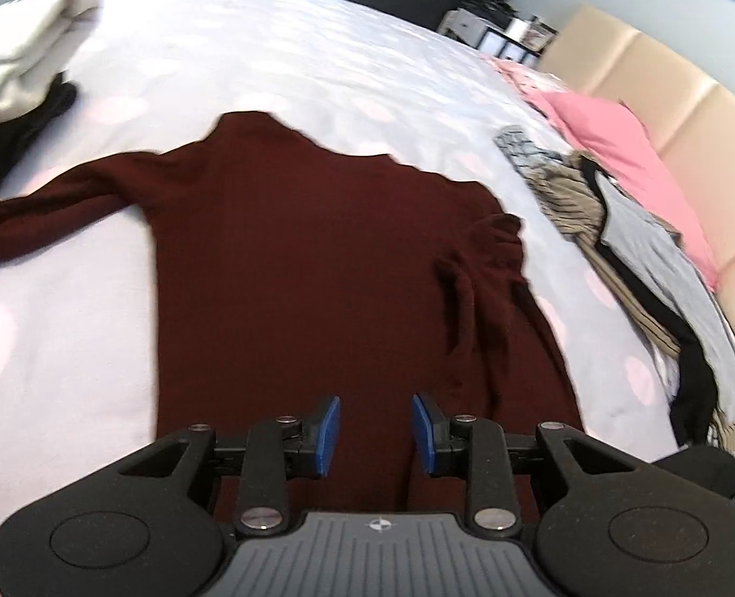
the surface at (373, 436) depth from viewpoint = 241 millimeters
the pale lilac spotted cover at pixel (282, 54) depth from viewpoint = 599 millimeters
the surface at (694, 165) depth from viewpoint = 898 millimeters
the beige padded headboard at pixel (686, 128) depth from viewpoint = 915 millimeters
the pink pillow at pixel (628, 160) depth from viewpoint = 876 millimeters
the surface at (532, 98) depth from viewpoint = 1133 millimeters
